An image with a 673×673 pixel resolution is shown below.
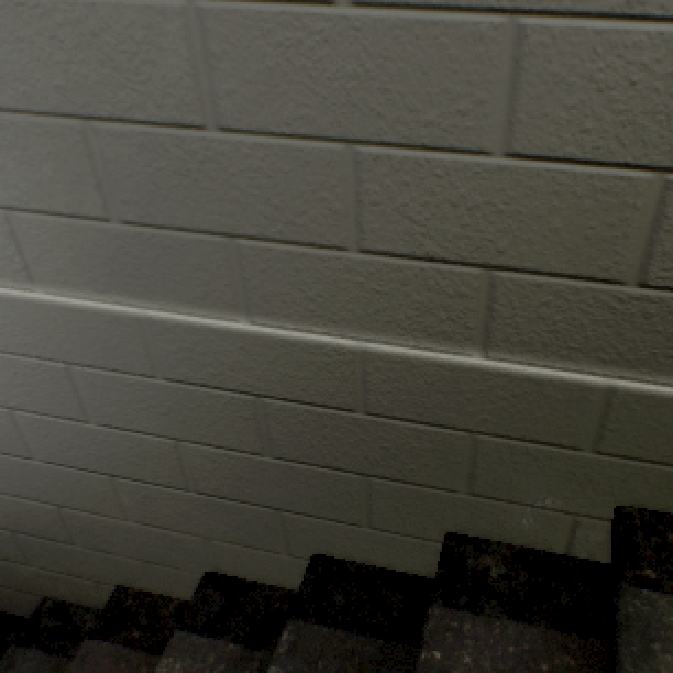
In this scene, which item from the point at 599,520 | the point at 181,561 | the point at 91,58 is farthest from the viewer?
the point at 181,561

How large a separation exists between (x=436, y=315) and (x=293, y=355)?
10.9 inches

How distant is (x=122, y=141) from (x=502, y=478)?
843mm

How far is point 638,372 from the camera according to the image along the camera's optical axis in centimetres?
104

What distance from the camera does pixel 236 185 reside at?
106 cm

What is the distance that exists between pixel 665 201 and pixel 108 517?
1.45 m

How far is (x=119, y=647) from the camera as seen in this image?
1.80 meters

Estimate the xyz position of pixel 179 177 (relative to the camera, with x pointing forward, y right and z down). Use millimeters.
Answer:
(1085, -231, -234)

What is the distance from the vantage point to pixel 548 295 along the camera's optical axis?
1009 millimetres

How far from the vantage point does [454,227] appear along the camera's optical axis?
993 mm

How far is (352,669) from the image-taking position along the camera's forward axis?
4.43 ft

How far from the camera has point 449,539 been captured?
1.38 metres

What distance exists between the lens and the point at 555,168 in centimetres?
90

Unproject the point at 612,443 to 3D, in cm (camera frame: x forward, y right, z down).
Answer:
(113, 46, 18)

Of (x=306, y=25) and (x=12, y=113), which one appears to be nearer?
(x=306, y=25)

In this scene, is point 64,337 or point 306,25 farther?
point 64,337

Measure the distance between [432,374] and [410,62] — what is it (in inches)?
19.4

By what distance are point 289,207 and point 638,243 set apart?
0.49 m

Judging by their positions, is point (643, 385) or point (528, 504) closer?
point (643, 385)

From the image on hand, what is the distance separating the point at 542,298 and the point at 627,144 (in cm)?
25

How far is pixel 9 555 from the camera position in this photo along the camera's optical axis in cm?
203

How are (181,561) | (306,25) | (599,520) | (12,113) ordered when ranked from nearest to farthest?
(306,25), (12,113), (599,520), (181,561)

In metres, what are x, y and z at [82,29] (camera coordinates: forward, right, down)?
(0.99, -0.34, -0.41)
